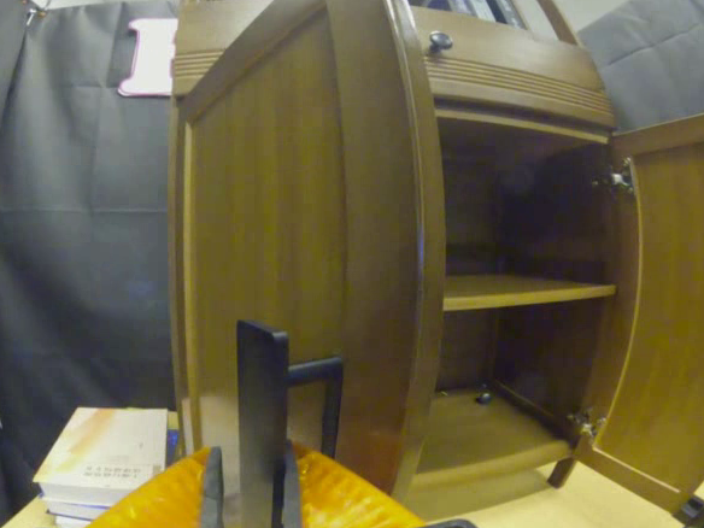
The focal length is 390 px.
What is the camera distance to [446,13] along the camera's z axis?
15.42 inches

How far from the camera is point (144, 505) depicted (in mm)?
76

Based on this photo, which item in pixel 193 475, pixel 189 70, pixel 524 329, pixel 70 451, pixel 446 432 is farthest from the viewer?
pixel 524 329

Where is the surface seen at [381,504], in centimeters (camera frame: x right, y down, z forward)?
(1.4, 7.5, 8.9)

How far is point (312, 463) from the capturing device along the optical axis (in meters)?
0.118

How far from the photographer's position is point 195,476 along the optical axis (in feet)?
0.334

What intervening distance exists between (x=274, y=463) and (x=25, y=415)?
105.1cm

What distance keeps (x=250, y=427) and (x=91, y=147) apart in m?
0.996

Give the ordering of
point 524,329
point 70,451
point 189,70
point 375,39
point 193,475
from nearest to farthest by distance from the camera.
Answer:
point 193,475, point 375,39, point 189,70, point 70,451, point 524,329

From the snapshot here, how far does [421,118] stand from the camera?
0.122 metres

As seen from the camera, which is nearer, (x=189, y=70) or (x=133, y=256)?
(x=189, y=70)

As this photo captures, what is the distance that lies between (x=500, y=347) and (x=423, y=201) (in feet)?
2.531

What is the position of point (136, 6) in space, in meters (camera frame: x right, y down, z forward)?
(-0.630, -0.994, 0.860)

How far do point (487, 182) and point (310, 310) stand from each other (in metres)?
0.705

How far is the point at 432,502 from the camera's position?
486mm

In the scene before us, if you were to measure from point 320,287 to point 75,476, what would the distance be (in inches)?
18.66

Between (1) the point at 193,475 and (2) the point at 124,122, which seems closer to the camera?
(1) the point at 193,475

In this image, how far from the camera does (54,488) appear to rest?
30.2 centimetres

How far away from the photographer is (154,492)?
8.6 centimetres

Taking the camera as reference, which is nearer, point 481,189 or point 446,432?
point 446,432

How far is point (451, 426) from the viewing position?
2.021 ft

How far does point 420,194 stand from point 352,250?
39 millimetres

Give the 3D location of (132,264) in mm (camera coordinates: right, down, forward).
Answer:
(-536, 3, 836)
